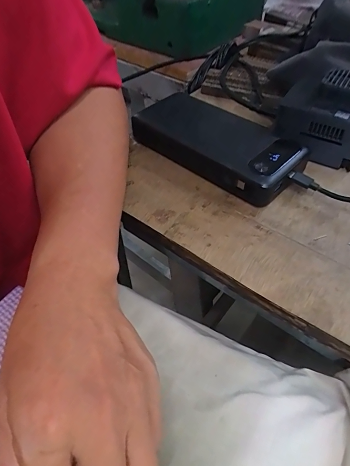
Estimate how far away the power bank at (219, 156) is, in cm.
28.8
